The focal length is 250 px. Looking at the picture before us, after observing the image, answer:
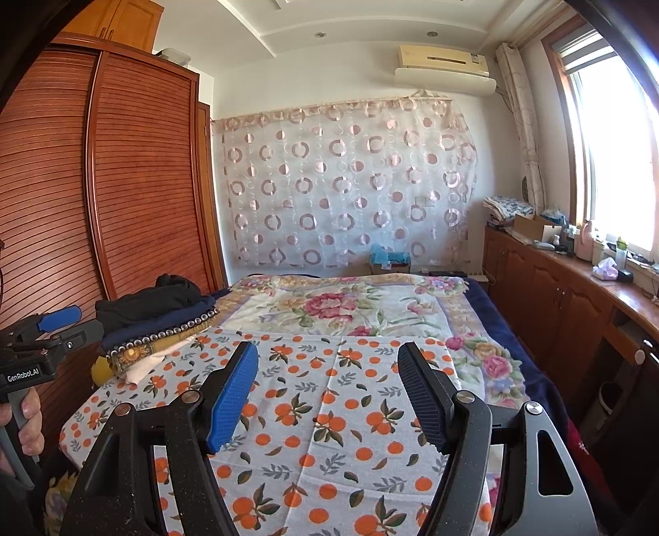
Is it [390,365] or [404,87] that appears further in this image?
[404,87]

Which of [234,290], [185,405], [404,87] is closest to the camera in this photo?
[185,405]

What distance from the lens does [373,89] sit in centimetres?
172.7

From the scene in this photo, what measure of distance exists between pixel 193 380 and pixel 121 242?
76.1cm

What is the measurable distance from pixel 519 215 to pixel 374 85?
157.4 cm

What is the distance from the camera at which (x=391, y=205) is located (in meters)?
2.03

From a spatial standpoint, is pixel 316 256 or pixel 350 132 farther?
pixel 316 256

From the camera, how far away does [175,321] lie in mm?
420

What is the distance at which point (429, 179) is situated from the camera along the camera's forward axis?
1.89 meters

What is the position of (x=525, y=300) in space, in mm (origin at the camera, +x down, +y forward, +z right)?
(118, 1337, 1304)

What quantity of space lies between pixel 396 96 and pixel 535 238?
5.140ft

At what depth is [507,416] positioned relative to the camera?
63 mm

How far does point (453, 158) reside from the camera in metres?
1.79

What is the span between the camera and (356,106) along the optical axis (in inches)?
70.65

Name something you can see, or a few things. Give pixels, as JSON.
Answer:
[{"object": "long wooden counter", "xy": [585, 289]}]

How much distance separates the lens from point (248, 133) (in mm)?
1970

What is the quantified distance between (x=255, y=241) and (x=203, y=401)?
2355 mm

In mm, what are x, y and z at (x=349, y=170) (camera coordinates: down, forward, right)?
(-927, 1988, 177)
